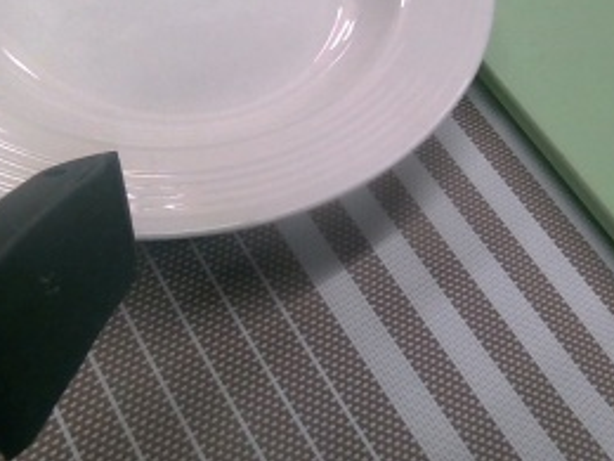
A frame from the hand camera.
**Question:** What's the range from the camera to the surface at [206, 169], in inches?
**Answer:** 5.4 inches

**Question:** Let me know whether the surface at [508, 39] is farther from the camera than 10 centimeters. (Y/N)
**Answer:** Y

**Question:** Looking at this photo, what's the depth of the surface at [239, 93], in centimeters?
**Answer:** 17.4 centimeters

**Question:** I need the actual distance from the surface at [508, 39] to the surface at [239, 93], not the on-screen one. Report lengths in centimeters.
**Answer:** 11.3 centimeters

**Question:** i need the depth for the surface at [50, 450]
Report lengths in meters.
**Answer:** 0.133 meters

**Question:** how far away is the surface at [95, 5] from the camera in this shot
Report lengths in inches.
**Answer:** 7.2 inches

